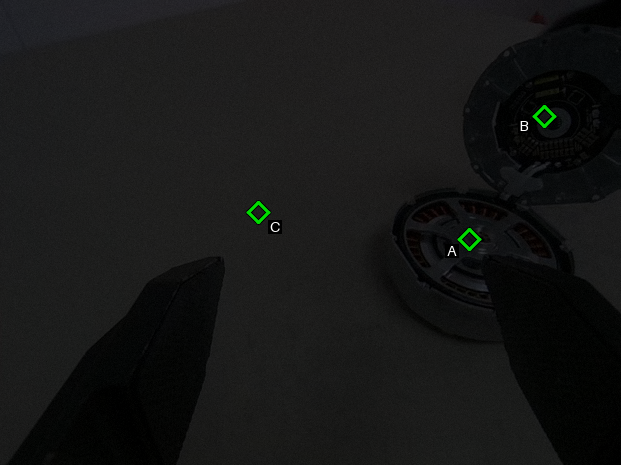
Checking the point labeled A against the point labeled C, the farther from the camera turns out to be the point labeled C.
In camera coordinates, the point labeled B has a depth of 19.0 centimeters.
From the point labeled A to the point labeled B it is 7.2 centimeters.
